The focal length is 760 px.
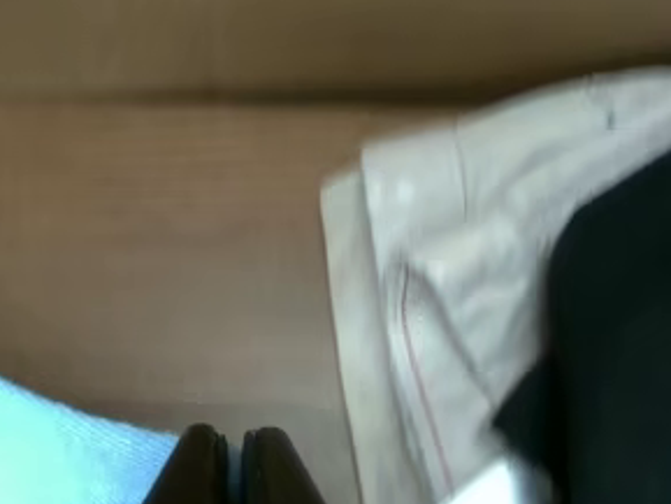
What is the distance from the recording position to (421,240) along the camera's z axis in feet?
0.940

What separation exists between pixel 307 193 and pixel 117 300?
0.109 m

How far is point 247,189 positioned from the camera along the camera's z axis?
38.2 cm

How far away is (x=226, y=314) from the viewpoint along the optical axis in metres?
0.360

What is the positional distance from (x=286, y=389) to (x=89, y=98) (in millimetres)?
192

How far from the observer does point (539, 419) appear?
0.258m

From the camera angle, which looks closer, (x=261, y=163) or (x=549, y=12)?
(x=549, y=12)

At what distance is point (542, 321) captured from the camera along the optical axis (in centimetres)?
27.8

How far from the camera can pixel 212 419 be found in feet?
1.129

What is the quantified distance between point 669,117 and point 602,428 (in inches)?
5.13

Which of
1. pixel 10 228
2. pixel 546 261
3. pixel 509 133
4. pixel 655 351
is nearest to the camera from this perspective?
pixel 655 351

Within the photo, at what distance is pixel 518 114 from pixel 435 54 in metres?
0.068

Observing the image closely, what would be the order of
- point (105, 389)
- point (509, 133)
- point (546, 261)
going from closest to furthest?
1. point (546, 261)
2. point (509, 133)
3. point (105, 389)

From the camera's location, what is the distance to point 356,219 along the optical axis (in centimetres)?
34.2

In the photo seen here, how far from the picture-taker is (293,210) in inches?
14.92

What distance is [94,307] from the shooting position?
14.16 inches

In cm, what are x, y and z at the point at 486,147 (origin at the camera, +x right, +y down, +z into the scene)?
(5.8, -4.1, 30.3)

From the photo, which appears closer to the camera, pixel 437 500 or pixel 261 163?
pixel 437 500

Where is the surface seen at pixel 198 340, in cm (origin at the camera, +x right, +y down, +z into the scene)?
(-6.5, 4.2, 35.6)

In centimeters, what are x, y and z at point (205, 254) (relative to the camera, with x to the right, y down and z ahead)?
(-6.5, 0.1, 37.0)

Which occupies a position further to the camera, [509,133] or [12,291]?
[12,291]

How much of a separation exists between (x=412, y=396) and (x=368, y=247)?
71 millimetres

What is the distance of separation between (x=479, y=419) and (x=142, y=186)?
202mm
